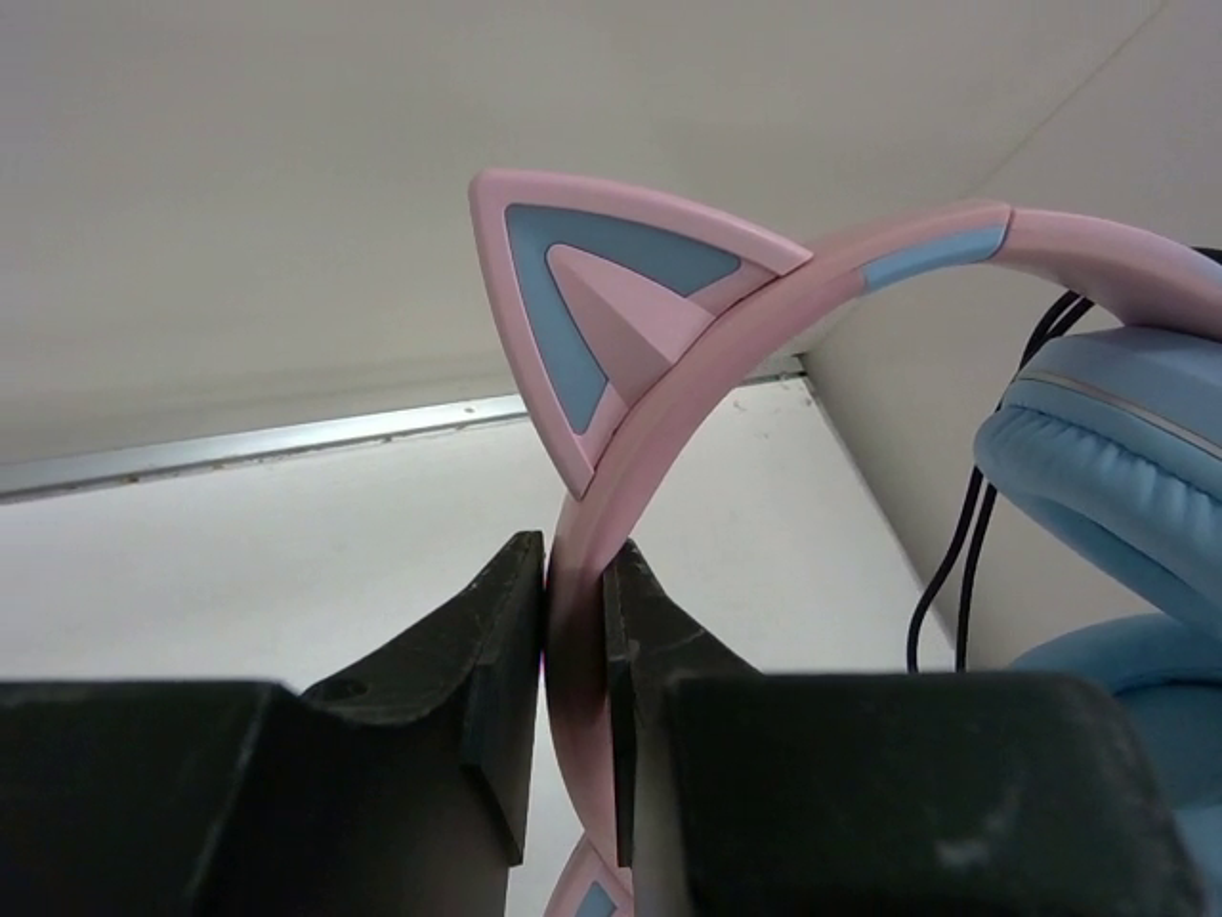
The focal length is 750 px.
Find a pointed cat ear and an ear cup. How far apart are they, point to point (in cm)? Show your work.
Pointed cat ear: at (608, 276), depth ≈ 11.4 cm
Ear cup: at (1100, 444), depth ≈ 13.0 cm
Offset across the image ≈ 9.0 cm
Depth offset = 13.0 - 11.4 = 1.6 cm
Straight-line distance = √(offset across the image² + depth offset²) = √(9.0² + 1.6²) = 9.1 cm
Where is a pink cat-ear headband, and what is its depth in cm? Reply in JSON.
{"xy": [638, 300], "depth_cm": 11.5}
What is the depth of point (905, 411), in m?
0.825
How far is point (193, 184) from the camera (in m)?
0.371
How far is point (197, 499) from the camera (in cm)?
53.2
